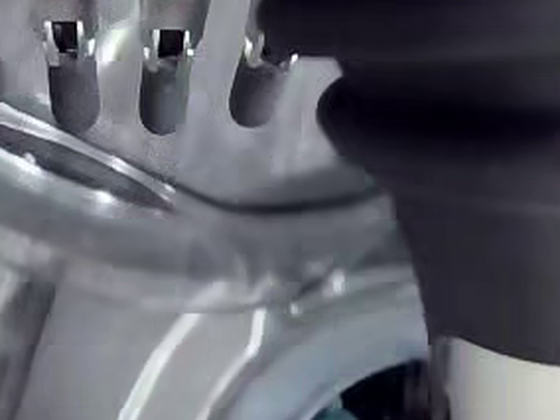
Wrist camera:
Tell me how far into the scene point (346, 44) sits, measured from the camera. about 5.9 centimeters
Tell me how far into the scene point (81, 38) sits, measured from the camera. about 14.9 centimeters
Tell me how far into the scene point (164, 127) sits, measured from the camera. about 17.2 centimeters
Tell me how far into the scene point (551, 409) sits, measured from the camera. about 9.7 centimeters
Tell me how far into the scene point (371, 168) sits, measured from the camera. about 6.7 centimeters
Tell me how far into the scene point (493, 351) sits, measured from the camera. about 7.4 centimeters
